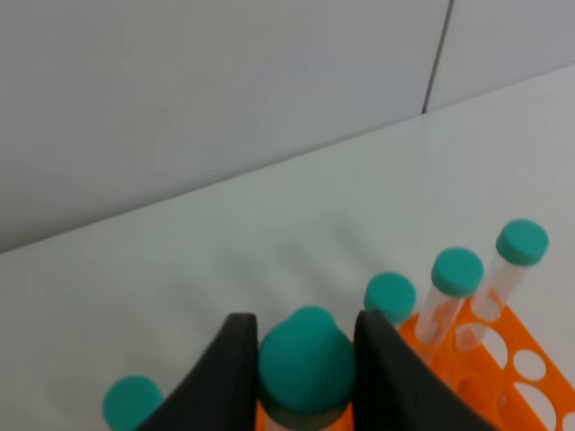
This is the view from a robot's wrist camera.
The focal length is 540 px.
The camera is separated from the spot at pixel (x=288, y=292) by 36.0 cm.
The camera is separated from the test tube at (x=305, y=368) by 10.7 cm.
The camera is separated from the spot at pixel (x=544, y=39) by 48.5 cm.
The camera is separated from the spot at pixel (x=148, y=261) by 37.1 cm.
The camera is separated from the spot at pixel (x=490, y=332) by 34.5 cm.
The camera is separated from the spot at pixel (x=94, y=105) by 32.8 cm.
